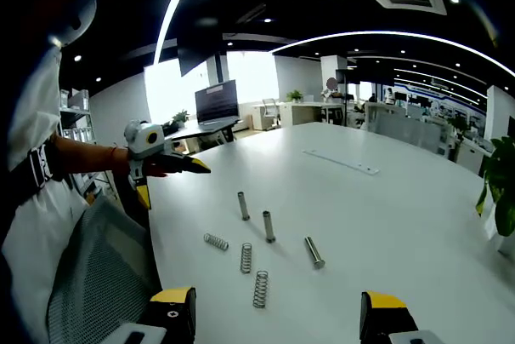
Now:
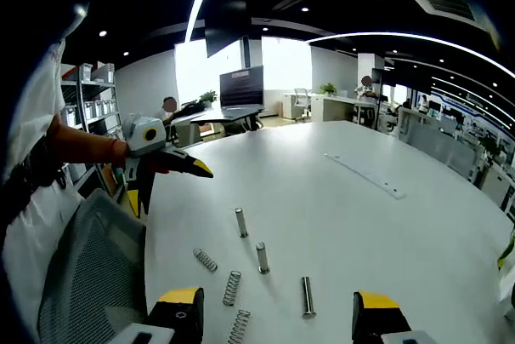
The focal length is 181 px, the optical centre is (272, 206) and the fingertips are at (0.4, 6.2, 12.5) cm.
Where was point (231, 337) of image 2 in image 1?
[256, 299]
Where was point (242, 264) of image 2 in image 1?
[250, 239]
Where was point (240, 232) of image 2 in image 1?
[243, 216]
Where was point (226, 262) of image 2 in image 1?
[235, 242]
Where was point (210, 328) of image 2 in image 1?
[233, 296]
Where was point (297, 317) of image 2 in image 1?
[309, 268]
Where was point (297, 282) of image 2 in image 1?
[301, 242]
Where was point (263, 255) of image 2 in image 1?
[268, 224]
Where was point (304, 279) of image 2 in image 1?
[306, 239]
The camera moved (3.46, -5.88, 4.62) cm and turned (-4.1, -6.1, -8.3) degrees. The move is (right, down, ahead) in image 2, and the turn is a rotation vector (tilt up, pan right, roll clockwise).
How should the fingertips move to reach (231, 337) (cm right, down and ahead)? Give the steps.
Match in image 1: (256, 299)
Lens distortion: too large to triangulate
Estimated depth ~ 17.6 cm
Right of the camera ~ -5.1 cm
Down from the camera ~ 16.1 cm
From the fingertips = (right, down, depth) - fingertips = (-5.1, 16.1, 17.6) - (0.4, 6.2, 12.5) = (-5.5, 9.9, 5.1) cm
Between the fingers? no
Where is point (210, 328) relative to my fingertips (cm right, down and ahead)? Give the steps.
Match in image 1: (233, 296)
Lens distortion: too large to triangulate
Estimated depth ~ 18.5 cm
Right of the camera ~ -8.1 cm
Down from the camera ~ 15.6 cm
From the fingertips = (right, down, depth) - fingertips = (-8.1, 15.6, 18.5) - (0.4, 6.2, 12.5) = (-8.5, 9.4, 6.0) cm
Between the fingers? no
